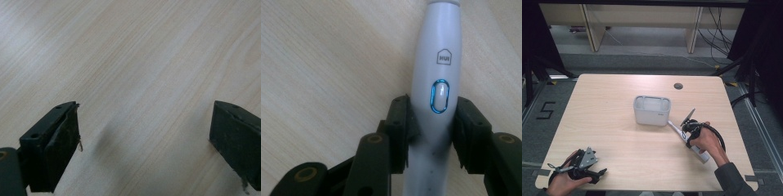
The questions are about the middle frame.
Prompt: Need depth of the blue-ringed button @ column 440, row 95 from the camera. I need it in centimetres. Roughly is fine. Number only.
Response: 8

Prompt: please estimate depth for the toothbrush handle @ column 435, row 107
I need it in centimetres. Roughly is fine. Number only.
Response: 8

